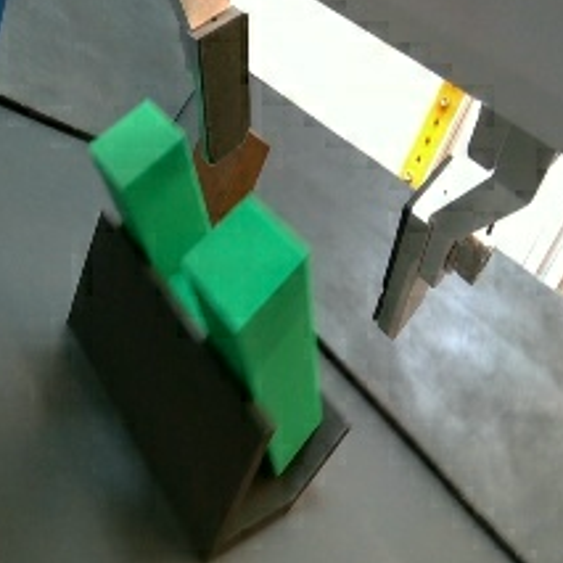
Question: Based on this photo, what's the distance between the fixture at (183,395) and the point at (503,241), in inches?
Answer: 22.9 inches

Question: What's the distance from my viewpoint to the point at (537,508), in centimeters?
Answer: 30.4 centimeters

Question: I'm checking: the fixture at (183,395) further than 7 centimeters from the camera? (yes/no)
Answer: Yes

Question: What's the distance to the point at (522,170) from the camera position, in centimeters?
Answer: 8.5 centimeters

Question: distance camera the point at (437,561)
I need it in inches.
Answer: 9.3 inches

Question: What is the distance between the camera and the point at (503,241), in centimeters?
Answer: 60.8 centimeters

